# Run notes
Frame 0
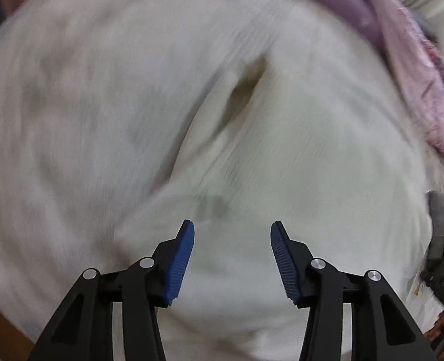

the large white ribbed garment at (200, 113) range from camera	186 mm
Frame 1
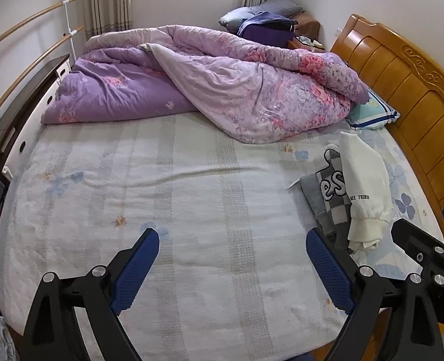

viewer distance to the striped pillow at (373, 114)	879 mm
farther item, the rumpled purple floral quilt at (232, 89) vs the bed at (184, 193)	the rumpled purple floral quilt
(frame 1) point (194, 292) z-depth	458 mm
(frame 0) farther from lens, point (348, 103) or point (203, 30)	point (348, 103)
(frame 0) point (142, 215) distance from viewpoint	159 mm
